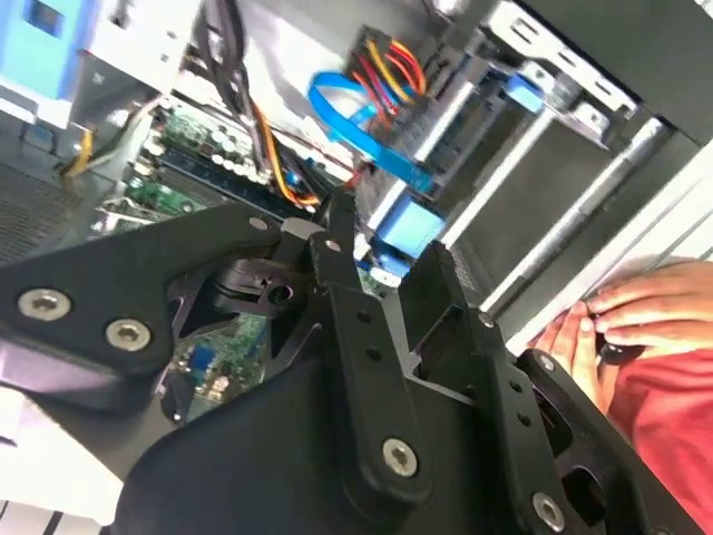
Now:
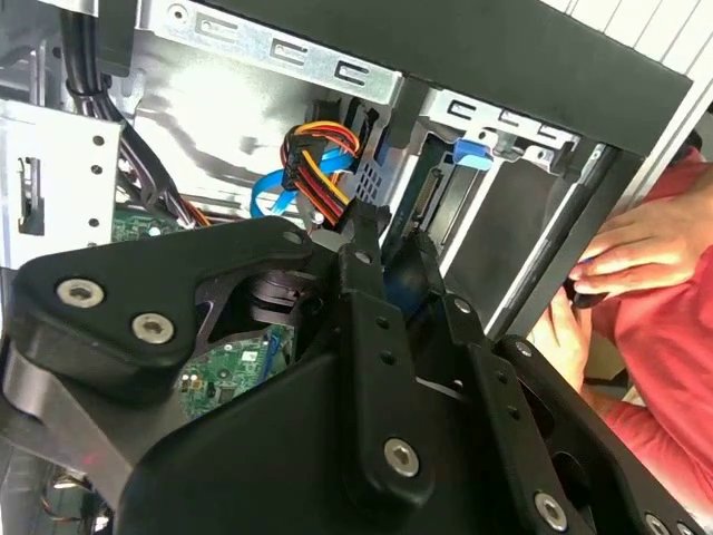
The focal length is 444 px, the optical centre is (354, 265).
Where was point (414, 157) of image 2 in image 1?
[471, 84]
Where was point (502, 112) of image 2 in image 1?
[563, 46]
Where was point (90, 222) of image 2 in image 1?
[168, 32]
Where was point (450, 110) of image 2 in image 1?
[513, 27]
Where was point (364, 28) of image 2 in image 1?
out of view
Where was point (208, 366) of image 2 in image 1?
hidden
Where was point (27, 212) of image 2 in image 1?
[120, 3]
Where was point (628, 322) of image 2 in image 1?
[656, 413]
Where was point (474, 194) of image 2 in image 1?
[517, 141]
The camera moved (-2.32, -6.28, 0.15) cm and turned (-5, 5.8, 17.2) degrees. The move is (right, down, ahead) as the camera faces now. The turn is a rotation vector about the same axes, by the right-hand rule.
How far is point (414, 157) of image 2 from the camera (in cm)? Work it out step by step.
Match in image 1: (471, 84)
Lens distortion: small
Without the rotation = (471, 84) rotated by (5, -5.8, -17.2) degrees = (363, 20)
Parallax in y = 20 − 157 = -137 px
Pixels from centre = 20 − 265 = -245 px
Depth = (focal length × move down − pixels from centre × move ahead) / parallax = (444 × (-6.28) − (-245) × 0.15) / (-137) = (-2788.32 − (-36.75)) / (-137) = -2751.57 / (-137) = 20.1 cm
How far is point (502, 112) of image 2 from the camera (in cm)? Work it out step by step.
Match in image 1: (563, 46)
Lens distortion: small
Without the rotation = (563, 46) rotated by (5, -5.8, -17.2) degrees = (441, -43)
Parallax in y = -43 − 112 = -155 px
Pixels from centre = -43 − 265 = -308 px
Depth = (focal length × move down − pixels from centre × move ahead) / parallax = (444 × (-6.28) − (-308) × 0.15) / (-155) = (-2788.32 − (-46.2)) / (-155) = -2742.12 / (-155) = 17.7 cm
